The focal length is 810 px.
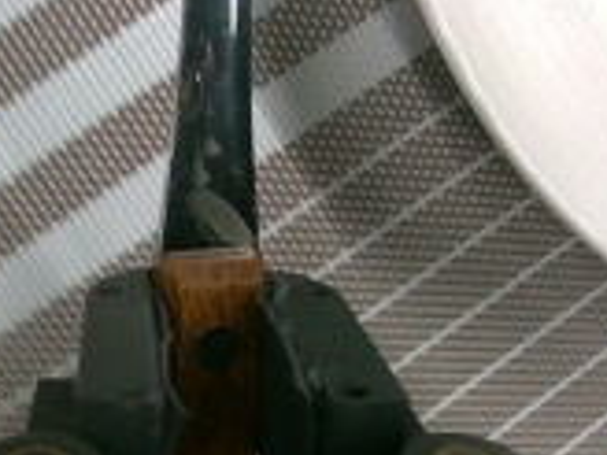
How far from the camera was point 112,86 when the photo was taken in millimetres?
143

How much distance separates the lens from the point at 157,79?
0.146 meters

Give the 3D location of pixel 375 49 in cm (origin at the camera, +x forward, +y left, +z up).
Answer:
(16.1, -1.3, 3.3)

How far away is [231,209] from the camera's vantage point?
0.325ft

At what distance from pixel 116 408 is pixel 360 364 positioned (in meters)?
0.025

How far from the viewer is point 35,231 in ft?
0.458

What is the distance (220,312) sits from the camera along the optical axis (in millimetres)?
92

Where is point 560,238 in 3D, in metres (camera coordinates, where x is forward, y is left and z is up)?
(0.178, -0.051, -0.003)

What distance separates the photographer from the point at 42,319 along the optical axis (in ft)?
0.462

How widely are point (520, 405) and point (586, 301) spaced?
26 mm

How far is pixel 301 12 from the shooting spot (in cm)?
15.5

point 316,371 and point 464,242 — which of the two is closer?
point 316,371

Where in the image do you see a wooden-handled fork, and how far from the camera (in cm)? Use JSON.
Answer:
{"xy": [209, 216], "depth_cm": 9.9}

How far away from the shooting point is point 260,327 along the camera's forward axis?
3.66 inches

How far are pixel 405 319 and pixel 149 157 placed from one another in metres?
0.061

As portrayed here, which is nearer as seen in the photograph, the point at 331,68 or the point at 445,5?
the point at 445,5

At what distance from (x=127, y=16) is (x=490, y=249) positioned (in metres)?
0.085

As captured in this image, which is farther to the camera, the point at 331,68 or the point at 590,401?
the point at 590,401
